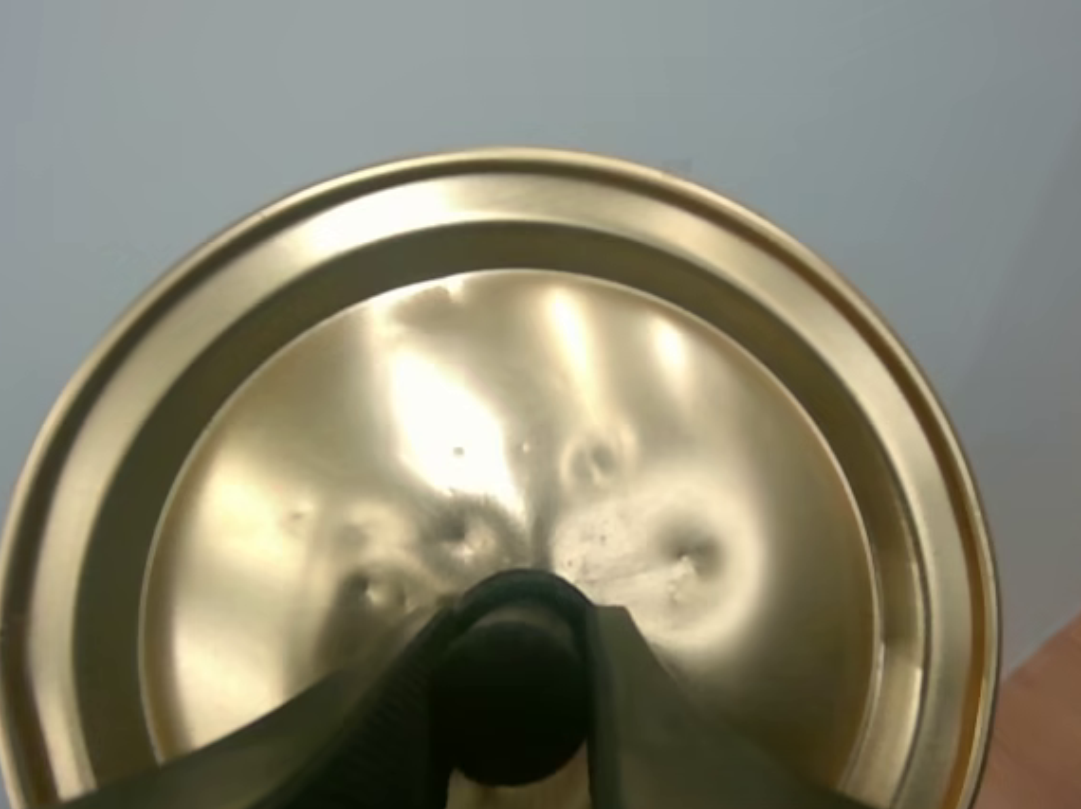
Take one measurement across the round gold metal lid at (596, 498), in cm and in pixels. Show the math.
Real size ≈ 16.6 cm
Opposite edges: (29, 462), (983, 523)
Size in the image = √((983 - 29)² + (523 - 462)²) = 956 px
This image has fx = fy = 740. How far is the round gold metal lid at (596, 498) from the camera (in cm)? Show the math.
Distance = focal length · real size / size in the image = 740 · 16.6 / 956 = 12.8 cm
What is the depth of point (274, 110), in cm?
27.5
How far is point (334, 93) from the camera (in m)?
0.28
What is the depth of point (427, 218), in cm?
13.1
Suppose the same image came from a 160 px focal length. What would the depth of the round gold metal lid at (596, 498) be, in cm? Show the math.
Distance = focal length · real size / size in the image = 160 · 16.6 / 956 = 2.8 cm
